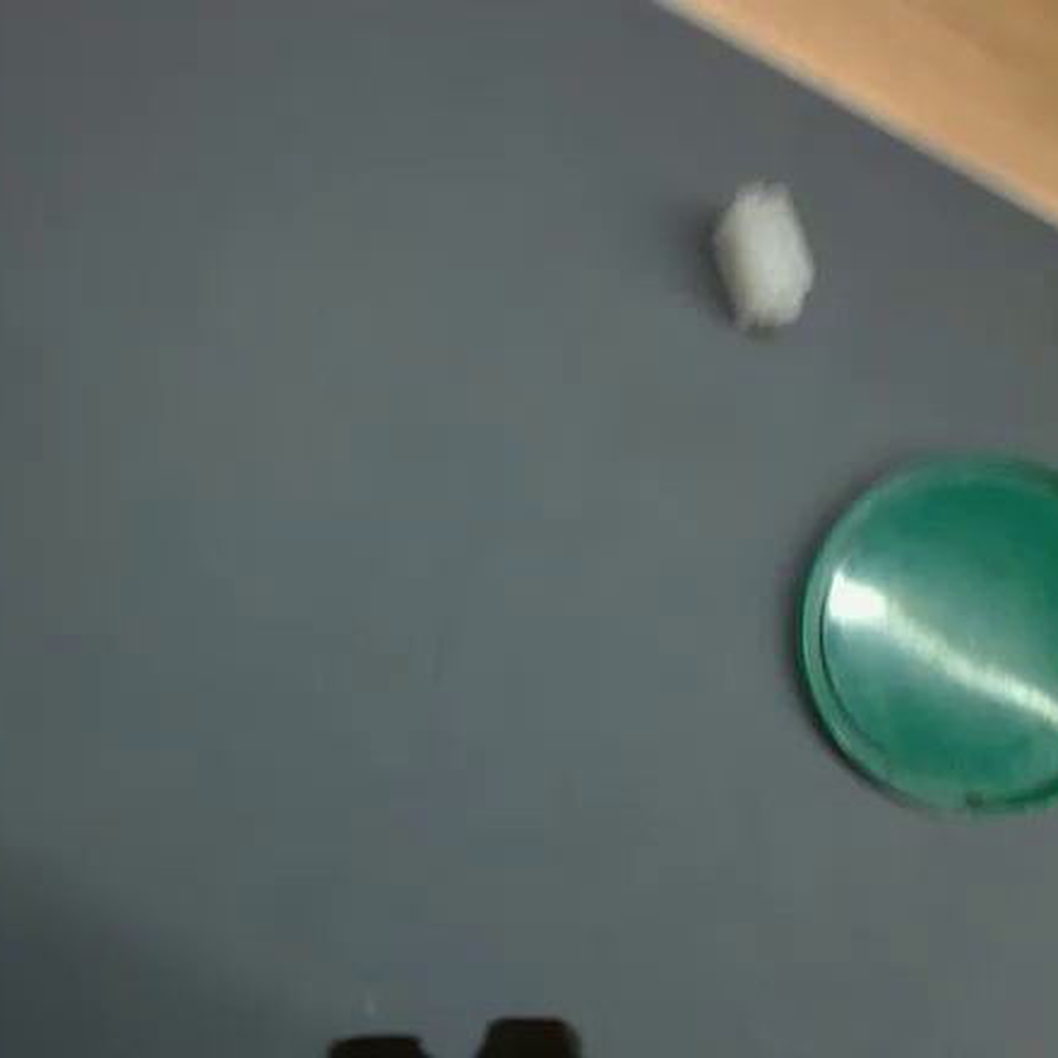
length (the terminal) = 3.5 cm
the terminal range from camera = 34.7 cm
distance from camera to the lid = 35.8 cm
